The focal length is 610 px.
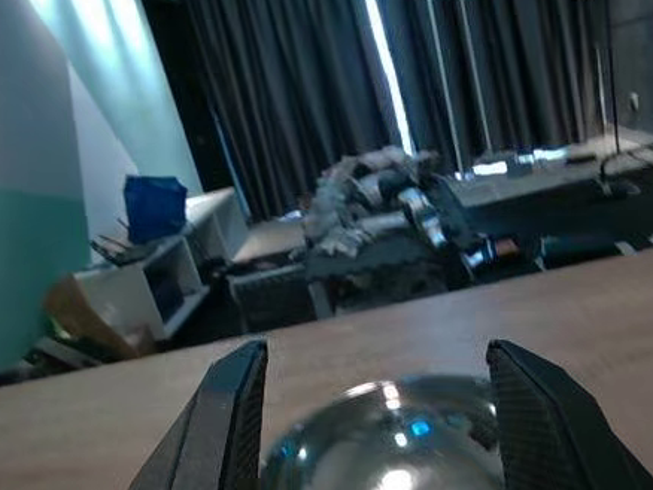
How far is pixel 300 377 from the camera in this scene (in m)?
0.57

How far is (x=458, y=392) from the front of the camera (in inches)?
13.18

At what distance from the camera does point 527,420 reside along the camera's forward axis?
0.289 ft

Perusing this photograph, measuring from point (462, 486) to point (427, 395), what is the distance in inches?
2.16

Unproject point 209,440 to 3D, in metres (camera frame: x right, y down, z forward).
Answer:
(-0.015, 0.025, 0.075)

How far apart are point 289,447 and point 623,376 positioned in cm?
26.5

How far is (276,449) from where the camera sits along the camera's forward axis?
31.0 centimetres

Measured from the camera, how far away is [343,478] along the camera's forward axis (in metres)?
0.32

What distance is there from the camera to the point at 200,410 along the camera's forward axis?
0.08m

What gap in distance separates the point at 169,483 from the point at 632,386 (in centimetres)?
42.9

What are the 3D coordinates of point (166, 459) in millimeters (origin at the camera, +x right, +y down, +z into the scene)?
(-20, 27, 74)

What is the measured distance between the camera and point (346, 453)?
32.8 cm

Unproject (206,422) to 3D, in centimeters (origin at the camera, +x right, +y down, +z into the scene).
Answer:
(-1.6, 2.4, 7.8)

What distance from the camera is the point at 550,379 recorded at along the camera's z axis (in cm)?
8.8

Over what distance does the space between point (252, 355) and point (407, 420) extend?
25.9cm

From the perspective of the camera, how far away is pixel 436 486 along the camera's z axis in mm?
306

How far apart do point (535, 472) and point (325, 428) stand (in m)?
0.26
